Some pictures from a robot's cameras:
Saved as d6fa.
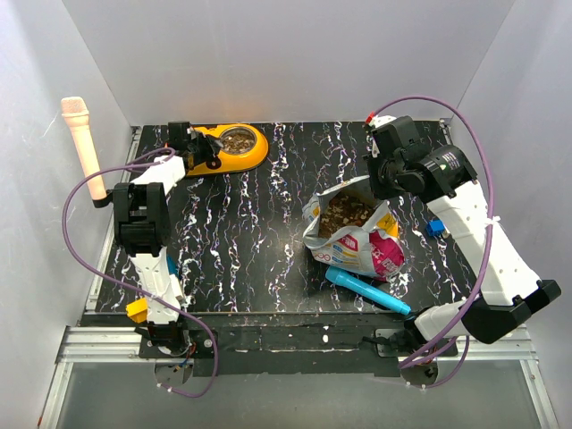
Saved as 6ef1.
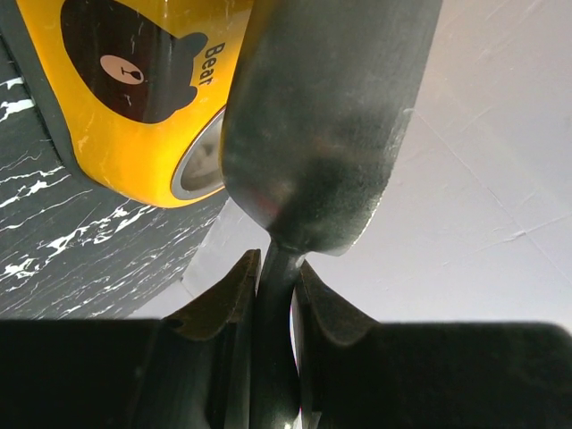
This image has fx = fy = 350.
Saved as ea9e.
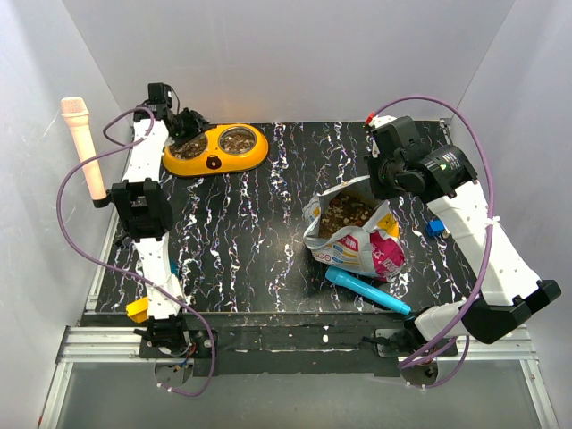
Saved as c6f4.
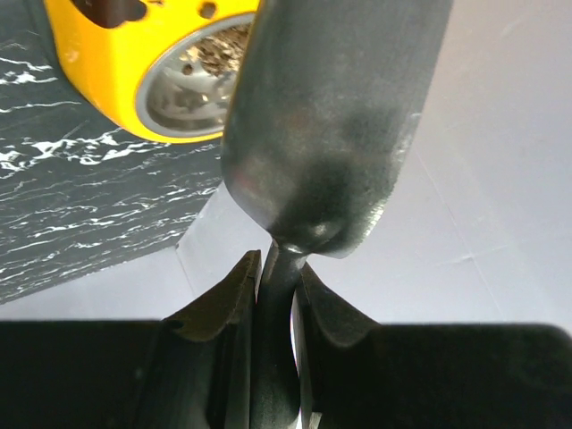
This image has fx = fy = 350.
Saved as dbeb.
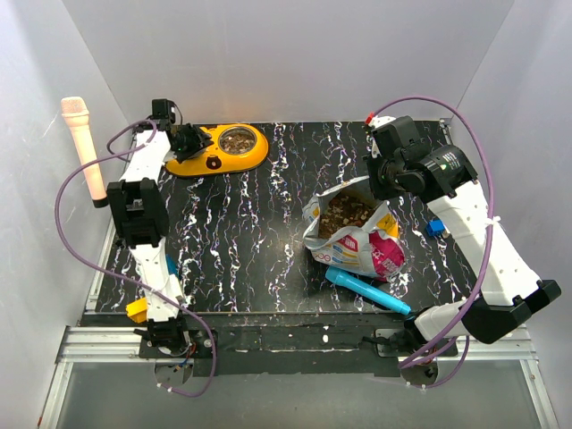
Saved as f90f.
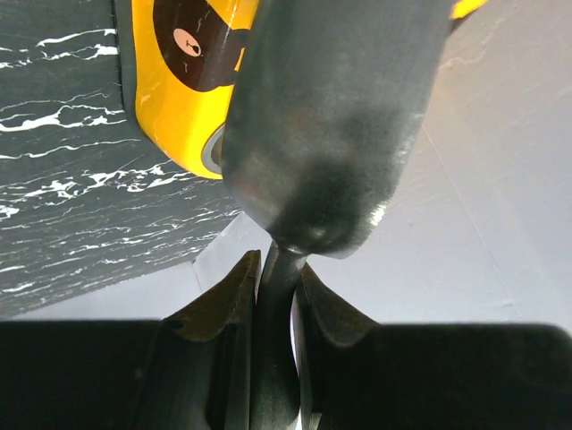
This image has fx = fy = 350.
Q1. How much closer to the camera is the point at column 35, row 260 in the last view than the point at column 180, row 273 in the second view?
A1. 382 millimetres

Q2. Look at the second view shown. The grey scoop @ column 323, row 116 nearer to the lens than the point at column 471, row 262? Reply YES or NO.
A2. YES

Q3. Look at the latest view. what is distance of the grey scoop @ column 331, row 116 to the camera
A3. about 85 millimetres

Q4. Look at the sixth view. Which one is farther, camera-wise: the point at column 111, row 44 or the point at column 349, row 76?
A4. the point at column 111, row 44

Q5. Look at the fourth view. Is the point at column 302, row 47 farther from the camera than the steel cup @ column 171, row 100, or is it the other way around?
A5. the steel cup @ column 171, row 100

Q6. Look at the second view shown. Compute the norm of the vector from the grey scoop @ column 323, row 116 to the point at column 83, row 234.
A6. about 265 millimetres

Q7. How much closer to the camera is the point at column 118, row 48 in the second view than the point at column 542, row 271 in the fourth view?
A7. 136 millimetres

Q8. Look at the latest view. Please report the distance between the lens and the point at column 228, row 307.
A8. about 87 millimetres

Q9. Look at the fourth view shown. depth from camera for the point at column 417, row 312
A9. about 350 millimetres

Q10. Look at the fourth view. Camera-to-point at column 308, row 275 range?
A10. about 111 millimetres

